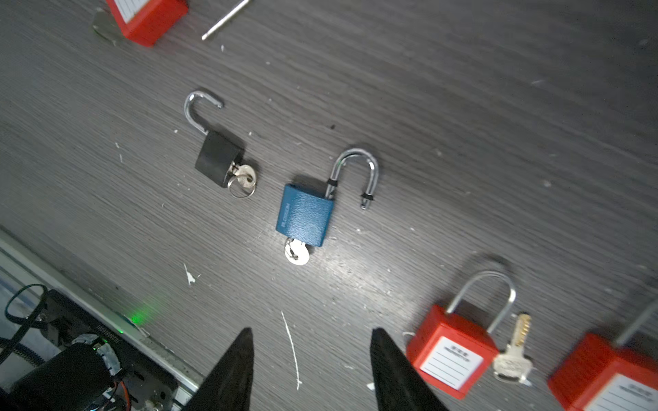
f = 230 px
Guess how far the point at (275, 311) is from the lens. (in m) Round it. 0.21 m.
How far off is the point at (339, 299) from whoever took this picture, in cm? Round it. 19 cm.
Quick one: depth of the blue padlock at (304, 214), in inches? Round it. 6 in.
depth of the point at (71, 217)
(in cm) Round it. 25 cm.
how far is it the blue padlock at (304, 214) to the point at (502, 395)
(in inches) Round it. 8 in.
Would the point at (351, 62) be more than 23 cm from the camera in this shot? Nope.
